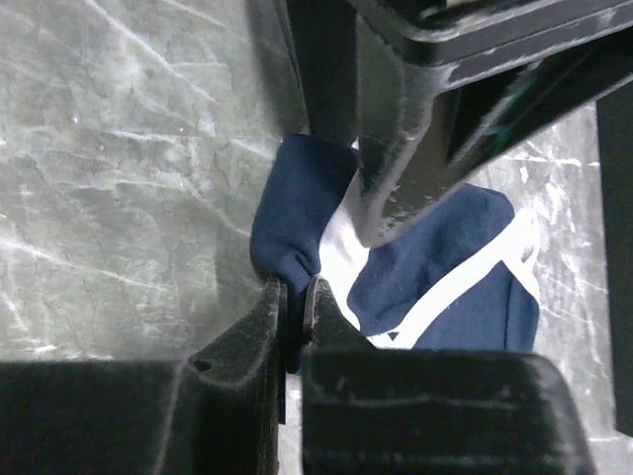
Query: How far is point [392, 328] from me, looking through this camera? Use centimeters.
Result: Point [392, 328] sits about 16.6 centimeters away.
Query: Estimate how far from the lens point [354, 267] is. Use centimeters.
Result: I'd estimate 15.3 centimeters.
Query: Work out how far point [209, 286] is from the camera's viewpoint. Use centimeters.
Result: It's about 14.5 centimeters away.
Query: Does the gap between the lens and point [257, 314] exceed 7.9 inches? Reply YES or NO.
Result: NO.
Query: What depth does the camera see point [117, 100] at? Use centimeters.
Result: Close to 12.5 centimeters.
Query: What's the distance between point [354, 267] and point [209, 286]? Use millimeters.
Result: About 51 millimeters, straight-line.
